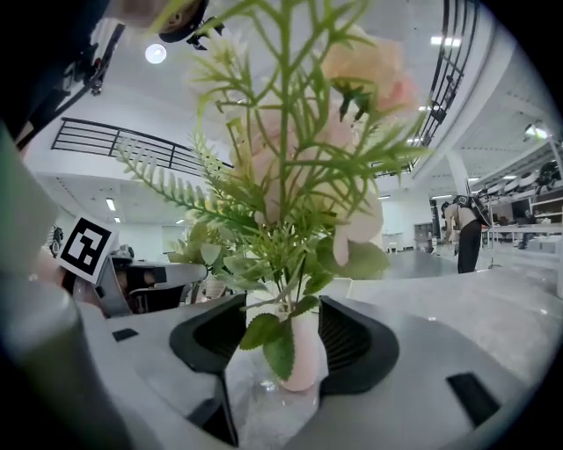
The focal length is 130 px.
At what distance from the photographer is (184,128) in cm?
262.3

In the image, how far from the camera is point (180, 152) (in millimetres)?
2586

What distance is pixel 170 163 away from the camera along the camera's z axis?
2407mm

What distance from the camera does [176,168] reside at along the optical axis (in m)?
2.526
